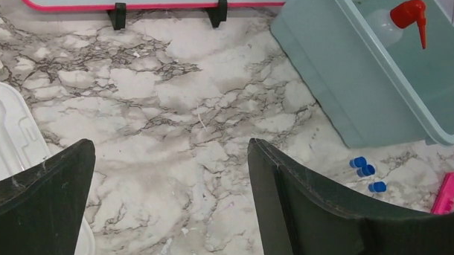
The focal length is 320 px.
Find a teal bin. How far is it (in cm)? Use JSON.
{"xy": [407, 94], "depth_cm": 37.4}
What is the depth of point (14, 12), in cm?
37.0
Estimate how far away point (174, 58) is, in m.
0.437
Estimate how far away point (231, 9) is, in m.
0.512
